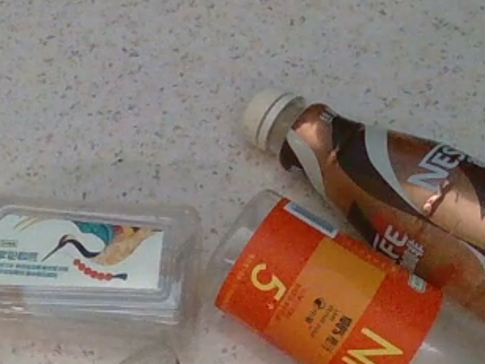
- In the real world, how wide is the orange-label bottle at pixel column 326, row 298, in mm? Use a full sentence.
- To fit around the orange-label bottle at pixel column 326, row 298, the fingers should spread 75 mm.
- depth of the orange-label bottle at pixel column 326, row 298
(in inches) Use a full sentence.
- In camera coordinates, the orange-label bottle at pixel column 326, row 298 has a depth of 9.4 in.
